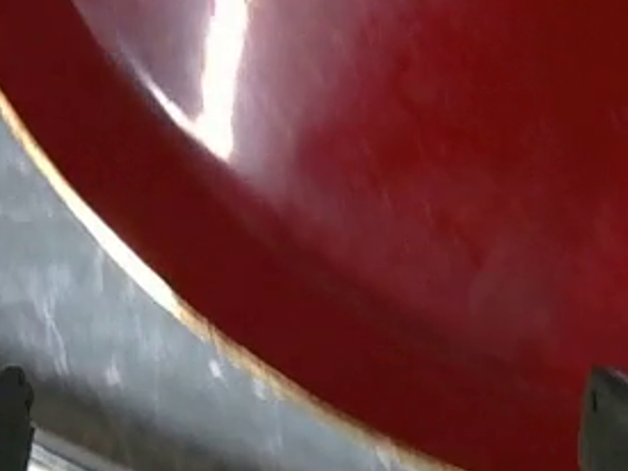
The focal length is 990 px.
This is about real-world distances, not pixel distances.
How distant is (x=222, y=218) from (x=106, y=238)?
0.023m

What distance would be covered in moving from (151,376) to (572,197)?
0.331 ft

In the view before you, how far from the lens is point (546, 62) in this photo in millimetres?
174

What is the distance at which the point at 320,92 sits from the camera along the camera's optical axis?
18.5 centimetres

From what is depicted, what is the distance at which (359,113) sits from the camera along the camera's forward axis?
18.4 cm

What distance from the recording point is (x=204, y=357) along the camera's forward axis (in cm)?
21.6

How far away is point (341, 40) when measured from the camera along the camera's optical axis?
181mm

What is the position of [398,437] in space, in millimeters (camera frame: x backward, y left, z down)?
(-179, -15, 37)

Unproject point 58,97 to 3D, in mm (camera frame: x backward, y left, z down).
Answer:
(-181, 47, -25)

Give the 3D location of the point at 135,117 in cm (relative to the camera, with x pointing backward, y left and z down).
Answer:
(-18.9, 3.4, -2.2)

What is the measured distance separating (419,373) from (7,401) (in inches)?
3.21

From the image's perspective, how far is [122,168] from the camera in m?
0.184

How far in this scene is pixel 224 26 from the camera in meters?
0.184

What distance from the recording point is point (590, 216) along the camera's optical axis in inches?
7.12

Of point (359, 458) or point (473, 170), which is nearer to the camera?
point (473, 170)

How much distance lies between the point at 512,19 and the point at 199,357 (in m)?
0.098

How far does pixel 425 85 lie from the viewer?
0.591ft

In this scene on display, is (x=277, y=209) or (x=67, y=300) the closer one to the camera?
(x=277, y=209)

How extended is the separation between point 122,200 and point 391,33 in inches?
2.26

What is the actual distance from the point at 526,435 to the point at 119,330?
93mm

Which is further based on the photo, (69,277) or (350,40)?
(69,277)
